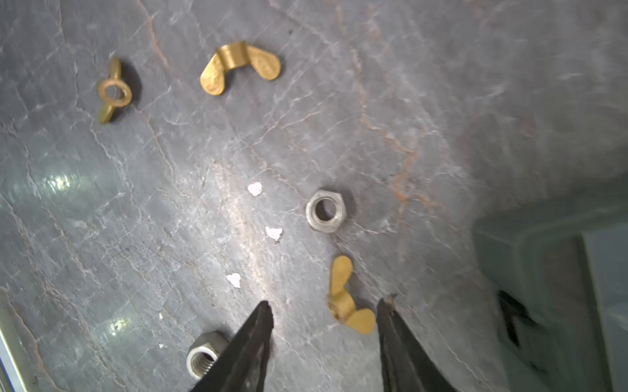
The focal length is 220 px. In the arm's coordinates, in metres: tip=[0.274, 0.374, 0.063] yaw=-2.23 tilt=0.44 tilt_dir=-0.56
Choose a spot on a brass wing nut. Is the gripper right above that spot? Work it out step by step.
Brass wing nut: at (236, 55)
Where the gripper would land: (322, 267)
Gap right in the picture ≈ -0.050 m
Gap up in the picture ≈ 0.121 m
Picture right, in the arm's axes = (cos(yaw), sin(yaw)) = (cos(-2.23), sin(-2.23)) = (-0.612, -0.790)
Picture up, in the arm's axes = (-sin(yaw), cos(yaw)) = (0.790, -0.612)
Move = gap right × picture right + gap up × picture up = -0.050 × (-0.612, -0.790) + 0.121 × (0.790, -0.612) = (0.126, -0.035) m
New position = tip + move = (0.274, 0.374) + (0.126, -0.035) = (0.400, 0.339) m
Distance to move = √(0.126² + (-0.035)²) = 0.131 m
Lined up (within 0.02 m)? 0.131 ≥ 0.02, so no
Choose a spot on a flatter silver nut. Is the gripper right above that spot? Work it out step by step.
Flatter silver nut: at (328, 226)
Where the gripper would land: (322, 267)
Gap right in the picture ≈ 0.004 m
Gap up in the picture ≈ 0.027 m
Picture right, in the arm's axes = (cos(yaw), sin(yaw)) = (cos(-2.23), sin(-2.23)) = (-0.612, -0.790)
Picture up, in the arm's axes = (-sin(yaw), cos(yaw)) = (0.790, -0.612)
Move = gap right × picture right + gap up × picture up = 0.004 × (-0.612, -0.790) + 0.027 × (0.790, -0.612) = (0.019, -0.020) m
New position = tip + move = (0.274, 0.374) + (0.019, -0.020) = (0.293, 0.354) m
Distance to move = √(0.019² + (-0.020)²) = 0.028 m
Lined up (within 0.02 m)? 0.028 ≥ 0.02, so no
